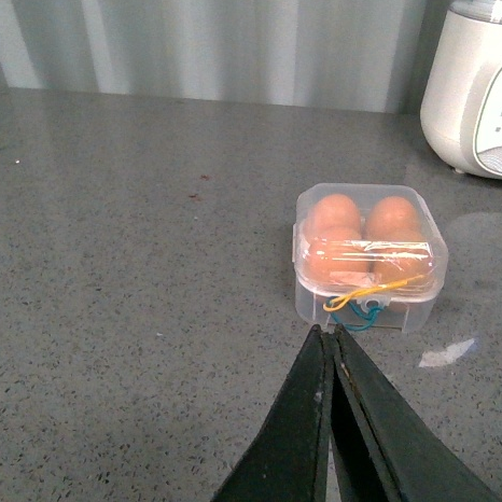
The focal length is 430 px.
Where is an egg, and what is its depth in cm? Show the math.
Position in the image: (392, 213)
Opposite edges: (365, 225), (414, 209)
Apparent size = sqrt((414 - 365)**2 + (225 - 209)**2) = 52 px
True size ~ 3.9 cm
Depth = focal length * true size / apparent size = 430 * 3.9 / 52 = 32.2 cm
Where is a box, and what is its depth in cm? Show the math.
Position in the image: (367, 242)
Opposite edges: (293, 255), (447, 259)
Apparent size = sqrt((447 - 293)**2 + (259 - 255)**2) = 154 px
True size ~ 10.1 cm
Depth = focal length * true size / apparent size = 430 * 10.1 / 154 = 28.2 cm
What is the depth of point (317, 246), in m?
0.285
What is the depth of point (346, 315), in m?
0.292
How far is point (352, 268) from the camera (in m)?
0.278
